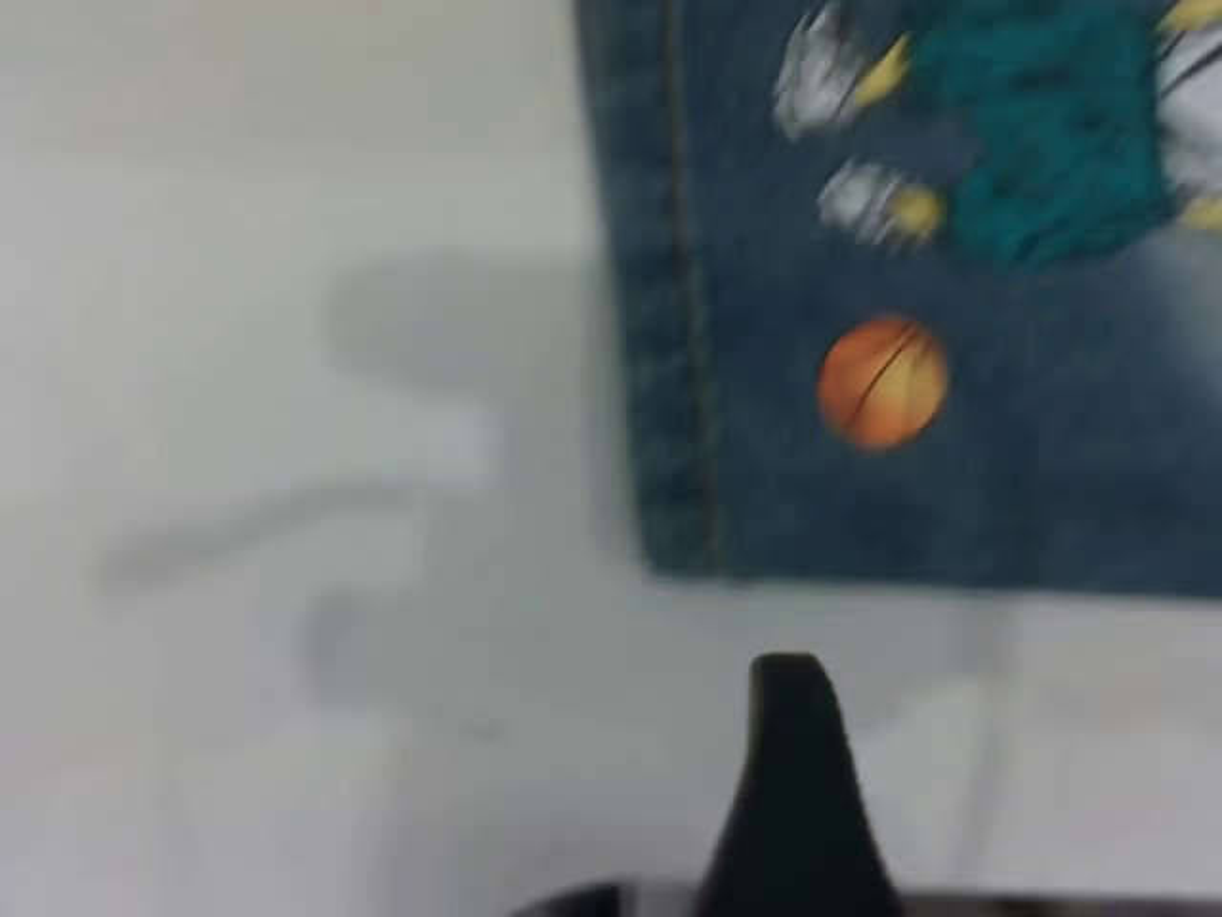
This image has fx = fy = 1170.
> For the shortest reach from an image edge to the denim seen at 1062,469, should the arm enter from the left or right edge?
Options: right | left
right
> To hold on to the denim seen at 1062,469 for as long as possible while panning, which way should the camera go, left or right?
Options: left | right
right
